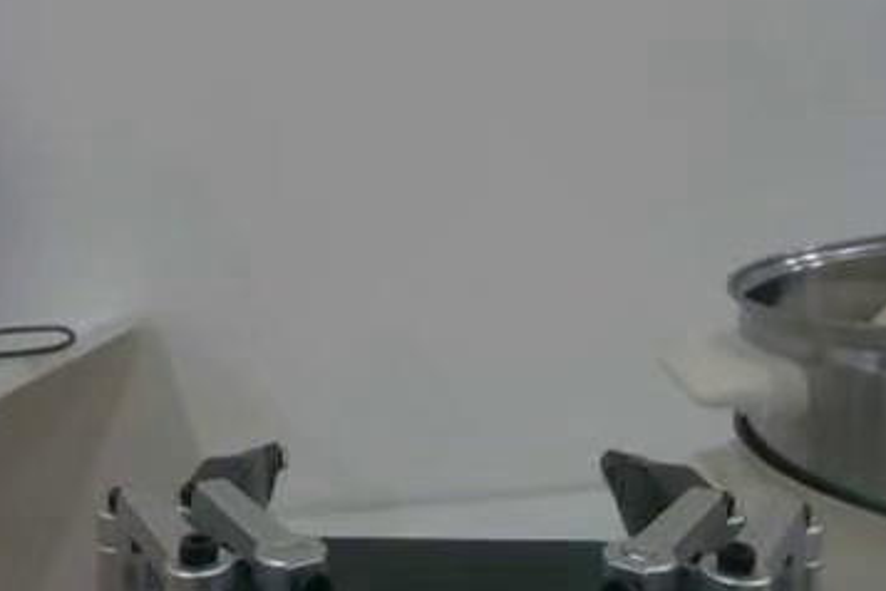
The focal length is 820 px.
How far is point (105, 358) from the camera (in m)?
0.755
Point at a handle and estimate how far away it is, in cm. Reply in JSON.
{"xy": [733, 376], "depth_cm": 35.9}
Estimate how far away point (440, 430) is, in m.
0.725
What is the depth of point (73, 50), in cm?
72.7
